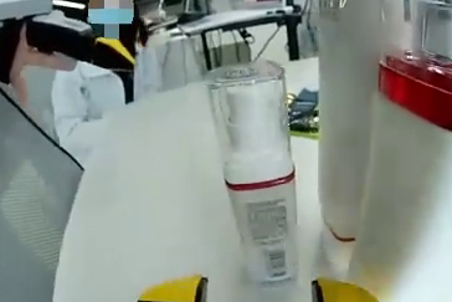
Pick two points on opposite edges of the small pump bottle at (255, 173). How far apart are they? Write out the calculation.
Real size ≈ 2.8 cm
Edges: (223, 179), (293, 167)
Size in pixels = √((293 − 223)² + (179 − 167)²) = 71 px
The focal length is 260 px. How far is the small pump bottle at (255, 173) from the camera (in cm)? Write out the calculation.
Depth = focal length × real size ÷ size in pixels = 260 × 2.8 ÷ 71 = 10.3 cm
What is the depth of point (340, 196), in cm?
11.7
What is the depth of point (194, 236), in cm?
18.6
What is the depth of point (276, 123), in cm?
9.2
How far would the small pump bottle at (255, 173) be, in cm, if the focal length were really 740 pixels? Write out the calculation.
Depth = focal length × real size ÷ size in pixels = 740 × 2.8 ÷ 71 = 29.2 cm
